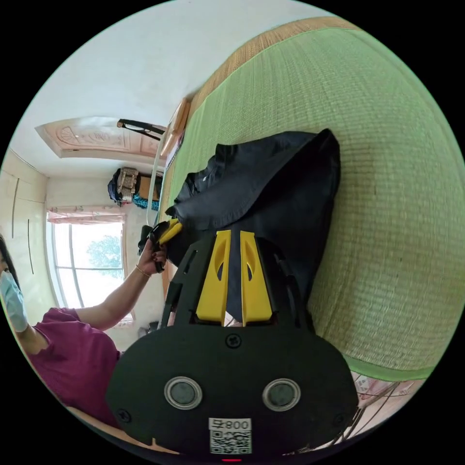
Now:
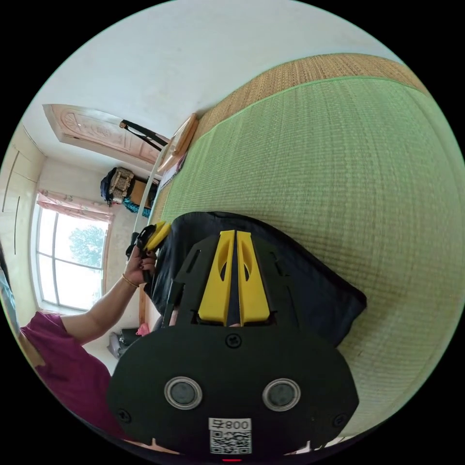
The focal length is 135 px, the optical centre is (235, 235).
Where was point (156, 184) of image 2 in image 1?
[160, 176]
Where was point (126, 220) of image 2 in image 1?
[139, 217]
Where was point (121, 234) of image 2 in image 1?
[136, 231]
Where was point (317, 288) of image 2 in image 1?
[295, 142]
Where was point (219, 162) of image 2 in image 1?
[212, 120]
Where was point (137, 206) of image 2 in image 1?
[146, 200]
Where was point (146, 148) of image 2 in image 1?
[146, 142]
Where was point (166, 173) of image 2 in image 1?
[169, 153]
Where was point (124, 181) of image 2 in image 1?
[130, 179]
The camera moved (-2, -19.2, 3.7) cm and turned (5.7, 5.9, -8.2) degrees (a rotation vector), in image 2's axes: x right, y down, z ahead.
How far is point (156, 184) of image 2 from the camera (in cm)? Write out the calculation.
Same point in image 1: (160, 176)
Lens distortion: too large to triangulate
Depth by eye: about 245.0 cm
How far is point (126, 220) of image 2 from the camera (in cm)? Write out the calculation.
Same point in image 1: (139, 217)
Lens distortion: too large to triangulate
Depth by eye: about 283.9 cm
